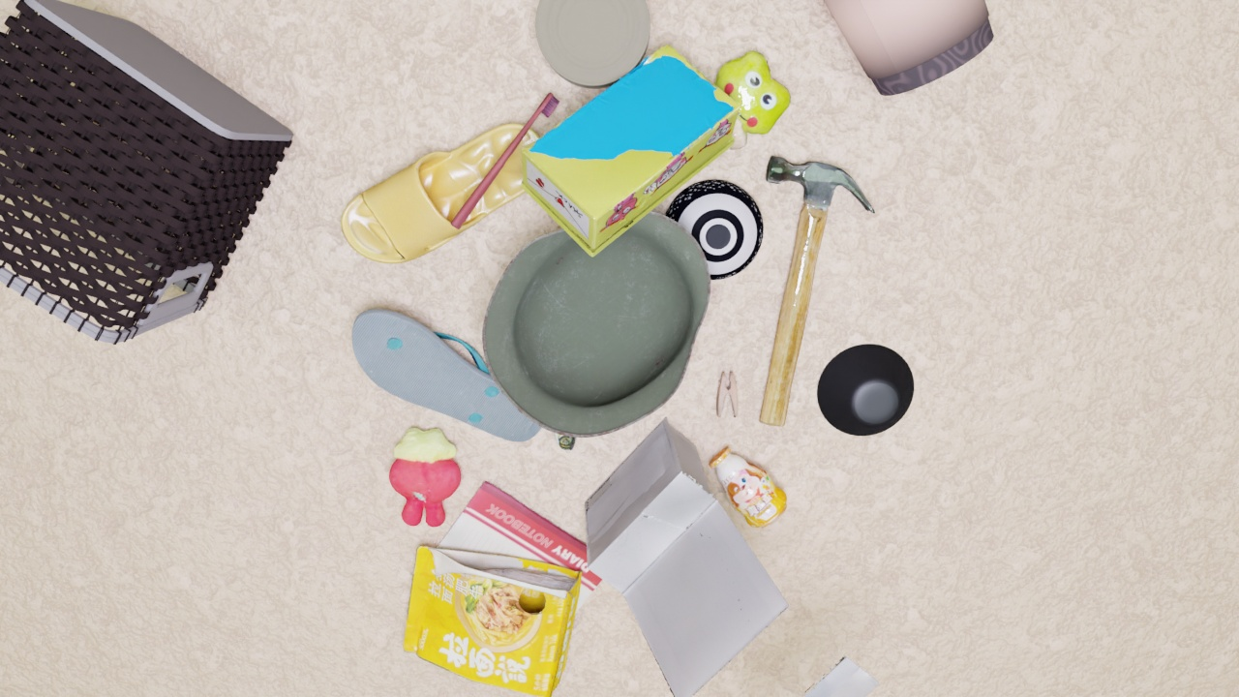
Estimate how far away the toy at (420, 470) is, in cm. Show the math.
Edge pixels: (432, 427), (432, 527)
Actual span across the line of sight ≈ 12.8 cm
Span in the image = 527 − 427 = 100 px
Focal length ≈ 890 px
Distance = focal length × actual span ÷ span in the image = 890 × 12.8 ÷ 100 = 113.9 cm
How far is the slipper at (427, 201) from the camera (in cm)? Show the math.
Edge pixels: (351, 247), (538, 136)
Actual span across the line of sight ≈ 25.3 cm
Span in the image = √((538 − 351)² + (247 − 136)²) = 217 px
Distance = focal length × actual span ÷ span in the image = 890 × 25.3 ÷ 217 = 103.8 cm
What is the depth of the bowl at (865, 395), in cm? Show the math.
Edge pixels: (816, 389), (913, 389)
Actual span across the line of sight ≈ 12.1 cm
Span in the image = 913 − 816 = 97 px
Distance = focal length × actual span ÷ span in the image = 890 × 12.1 ÷ 97 = 111.0 cm
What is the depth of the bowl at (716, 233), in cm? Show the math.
Edge pixels: (690, 184), (747, 265)
Actual span across the line of sight ≈ 11.7 cm
Span in the image = √((747 − 690)² + (265 − 184)²) = 99 px
Distance = focal length × actual span ÷ span in the image = 890 × 11.7 ÷ 99 = 105.2 cm
